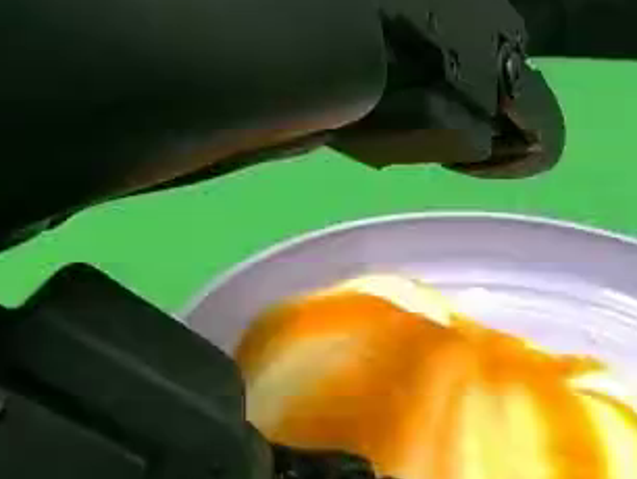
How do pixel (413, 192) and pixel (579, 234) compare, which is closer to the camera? pixel (579, 234)
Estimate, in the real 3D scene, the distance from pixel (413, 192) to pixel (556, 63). ~188 millimetres
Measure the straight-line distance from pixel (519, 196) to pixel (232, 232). ~119 millimetres
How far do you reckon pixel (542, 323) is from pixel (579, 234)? ~35 millimetres
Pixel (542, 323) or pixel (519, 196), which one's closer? pixel (542, 323)
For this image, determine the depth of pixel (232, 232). ~309 millimetres
